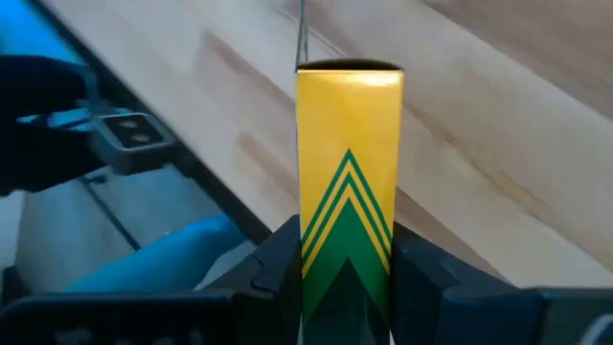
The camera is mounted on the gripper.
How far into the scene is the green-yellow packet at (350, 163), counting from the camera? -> Its depth is about 0.074 m.
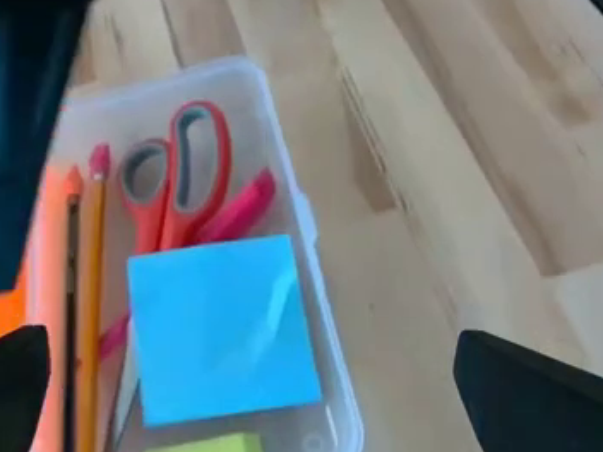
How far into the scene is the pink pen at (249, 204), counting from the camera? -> Its depth is about 0.278 m.
